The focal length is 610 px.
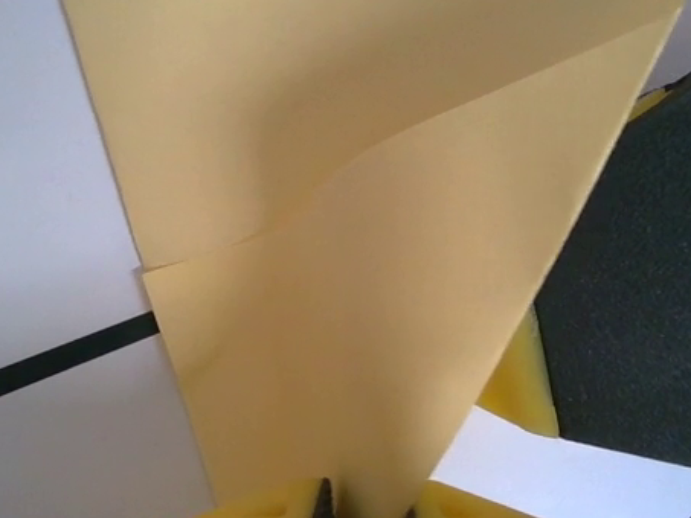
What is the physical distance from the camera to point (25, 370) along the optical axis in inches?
3.68

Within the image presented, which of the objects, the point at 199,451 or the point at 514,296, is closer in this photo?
the point at 514,296

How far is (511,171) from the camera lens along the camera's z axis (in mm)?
71

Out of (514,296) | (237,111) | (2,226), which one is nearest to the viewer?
(514,296)

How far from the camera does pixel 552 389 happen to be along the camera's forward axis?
87 millimetres

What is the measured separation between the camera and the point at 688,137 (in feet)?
0.248

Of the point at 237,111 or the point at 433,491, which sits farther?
the point at 237,111

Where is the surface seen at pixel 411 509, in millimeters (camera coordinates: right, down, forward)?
(9, 33, 78)

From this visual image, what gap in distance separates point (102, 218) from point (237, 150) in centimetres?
2.8

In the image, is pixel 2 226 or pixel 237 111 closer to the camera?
pixel 2 226

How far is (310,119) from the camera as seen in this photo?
0.124 m

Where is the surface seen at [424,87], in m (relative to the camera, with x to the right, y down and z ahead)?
(0.018, -0.038, 0.137)

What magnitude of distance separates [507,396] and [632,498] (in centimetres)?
8.0

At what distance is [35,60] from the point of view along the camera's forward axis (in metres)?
0.102

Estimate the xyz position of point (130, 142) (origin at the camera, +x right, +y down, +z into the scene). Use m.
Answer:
(-0.037, -0.020, 0.107)

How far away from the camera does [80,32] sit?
0.349 feet

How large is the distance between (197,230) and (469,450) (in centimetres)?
7.1

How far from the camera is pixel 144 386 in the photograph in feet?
0.330

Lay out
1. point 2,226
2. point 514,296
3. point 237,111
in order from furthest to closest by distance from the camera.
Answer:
point 237,111 → point 2,226 → point 514,296

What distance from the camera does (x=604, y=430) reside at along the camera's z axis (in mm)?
86

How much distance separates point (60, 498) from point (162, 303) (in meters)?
0.034

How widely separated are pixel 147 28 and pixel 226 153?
26 mm
